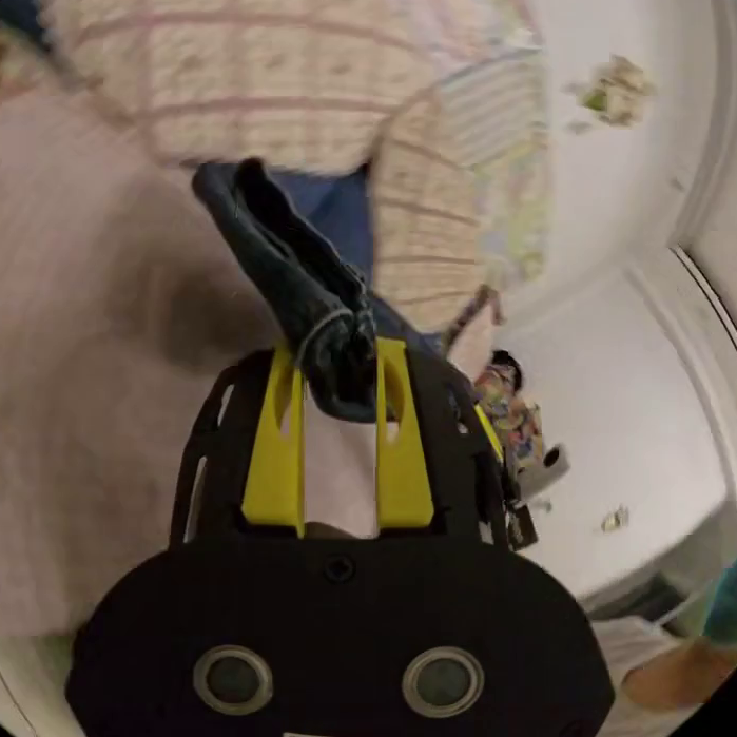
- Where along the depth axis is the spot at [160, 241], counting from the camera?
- ~1.7 feet
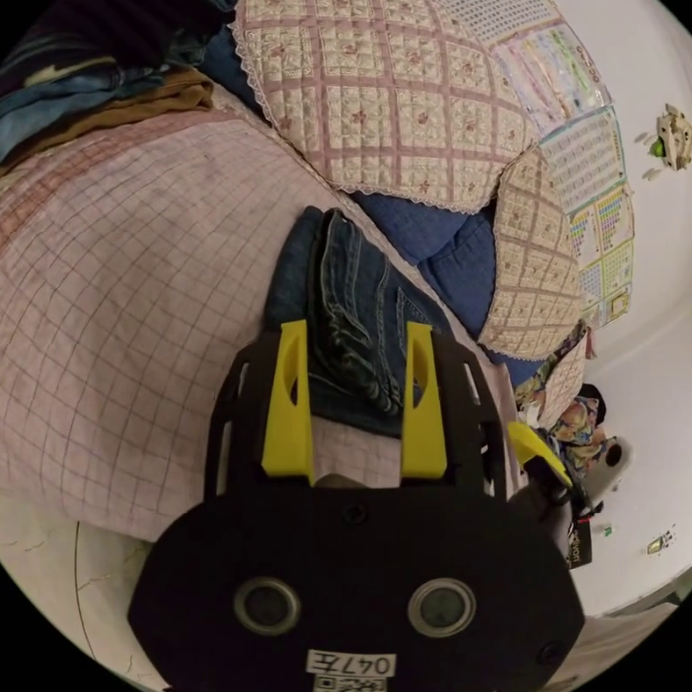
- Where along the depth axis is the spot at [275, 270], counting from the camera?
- ~1.5 feet
